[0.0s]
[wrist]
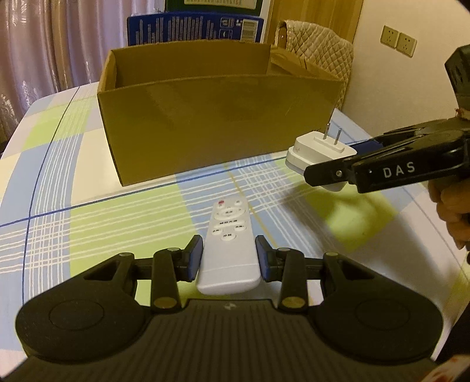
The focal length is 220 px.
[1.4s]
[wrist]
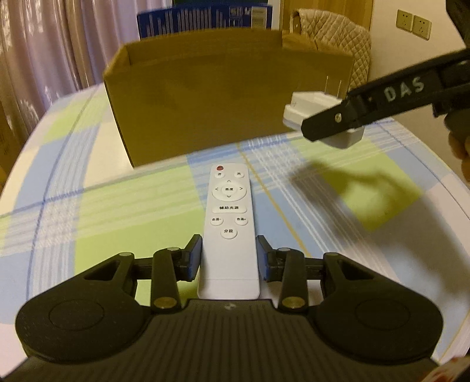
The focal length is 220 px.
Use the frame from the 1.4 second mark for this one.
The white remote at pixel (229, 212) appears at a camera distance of 171 mm.
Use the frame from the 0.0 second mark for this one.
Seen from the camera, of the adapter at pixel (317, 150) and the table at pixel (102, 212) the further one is the table.
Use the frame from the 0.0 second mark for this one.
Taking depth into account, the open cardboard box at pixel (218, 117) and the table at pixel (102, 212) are 176 mm apart.
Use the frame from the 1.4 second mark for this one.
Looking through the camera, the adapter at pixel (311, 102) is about 155 mm away.
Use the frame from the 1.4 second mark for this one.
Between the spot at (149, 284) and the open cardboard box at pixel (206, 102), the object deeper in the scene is the open cardboard box at pixel (206, 102).
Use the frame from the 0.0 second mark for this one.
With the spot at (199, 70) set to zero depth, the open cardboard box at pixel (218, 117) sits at -145 mm.
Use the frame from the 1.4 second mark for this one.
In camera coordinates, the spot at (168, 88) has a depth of 207 mm.
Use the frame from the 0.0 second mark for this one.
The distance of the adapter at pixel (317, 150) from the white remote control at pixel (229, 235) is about 109 mm.
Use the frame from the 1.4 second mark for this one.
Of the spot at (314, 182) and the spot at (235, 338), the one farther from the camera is the spot at (314, 182).
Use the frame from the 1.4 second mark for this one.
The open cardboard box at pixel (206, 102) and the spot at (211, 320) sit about 226 mm from each other.
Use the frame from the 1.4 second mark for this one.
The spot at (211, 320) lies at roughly 53 mm from the camera.
